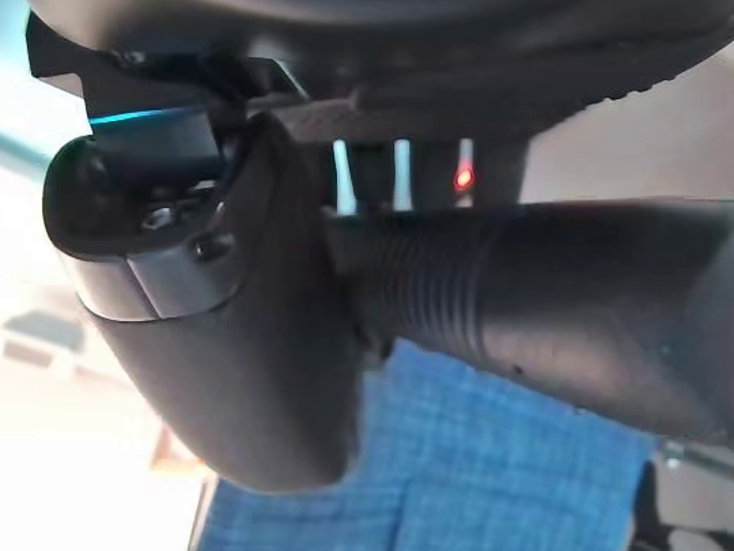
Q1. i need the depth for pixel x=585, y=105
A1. ~6.2 centimetres

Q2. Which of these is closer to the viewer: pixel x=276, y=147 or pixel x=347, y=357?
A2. pixel x=276, y=147

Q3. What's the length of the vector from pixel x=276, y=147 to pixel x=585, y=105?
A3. ~4.8 centimetres

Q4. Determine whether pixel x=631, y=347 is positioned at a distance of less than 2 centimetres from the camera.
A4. nope

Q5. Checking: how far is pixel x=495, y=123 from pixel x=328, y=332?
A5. ~5.0 centimetres

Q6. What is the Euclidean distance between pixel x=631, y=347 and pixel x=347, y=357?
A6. ~5.3 centimetres

